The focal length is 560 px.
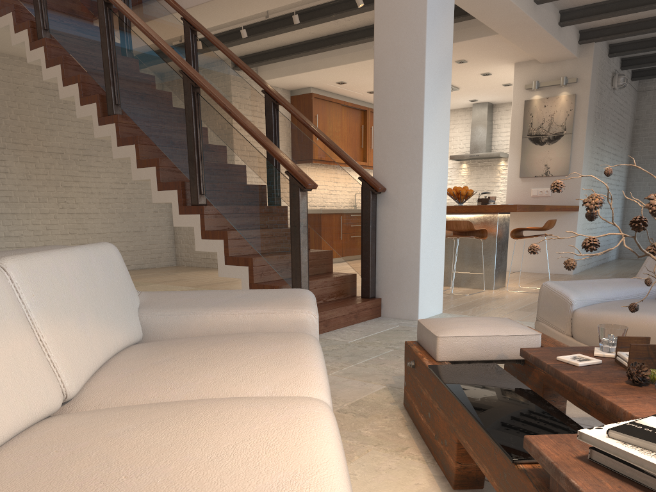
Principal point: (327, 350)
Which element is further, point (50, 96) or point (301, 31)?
point (50, 96)

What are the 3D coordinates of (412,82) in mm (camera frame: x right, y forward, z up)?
(626, 4150, 1990)

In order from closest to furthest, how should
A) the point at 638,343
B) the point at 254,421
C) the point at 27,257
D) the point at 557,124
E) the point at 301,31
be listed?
the point at 254,421
the point at 27,257
the point at 638,343
the point at 301,31
the point at 557,124

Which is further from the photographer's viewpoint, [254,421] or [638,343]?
[638,343]

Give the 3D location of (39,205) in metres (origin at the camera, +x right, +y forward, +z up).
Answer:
(-3.97, 7.68, 1.98)

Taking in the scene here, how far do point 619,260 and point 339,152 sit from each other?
7294mm

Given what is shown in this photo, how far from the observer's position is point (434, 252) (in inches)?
180

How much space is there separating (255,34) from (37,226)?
12.8 ft

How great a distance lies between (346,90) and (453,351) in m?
8.28

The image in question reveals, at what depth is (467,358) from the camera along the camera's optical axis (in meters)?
2.11

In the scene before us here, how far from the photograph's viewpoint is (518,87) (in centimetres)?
761

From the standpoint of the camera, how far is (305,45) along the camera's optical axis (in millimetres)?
7349

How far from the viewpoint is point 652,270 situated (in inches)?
113

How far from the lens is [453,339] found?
2090 mm

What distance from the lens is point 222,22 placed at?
6024 mm

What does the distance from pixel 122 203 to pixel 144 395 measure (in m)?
8.08

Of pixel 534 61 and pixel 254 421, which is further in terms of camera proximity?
pixel 534 61

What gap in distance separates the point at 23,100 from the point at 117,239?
220 cm

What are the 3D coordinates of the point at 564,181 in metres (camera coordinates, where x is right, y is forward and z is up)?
(3.18, 7.51, 2.26)

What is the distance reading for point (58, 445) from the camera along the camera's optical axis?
1083 millimetres

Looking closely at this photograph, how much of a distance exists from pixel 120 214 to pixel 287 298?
7269 millimetres

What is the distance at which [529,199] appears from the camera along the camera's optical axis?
308 inches

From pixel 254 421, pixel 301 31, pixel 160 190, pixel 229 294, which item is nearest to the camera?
pixel 254 421
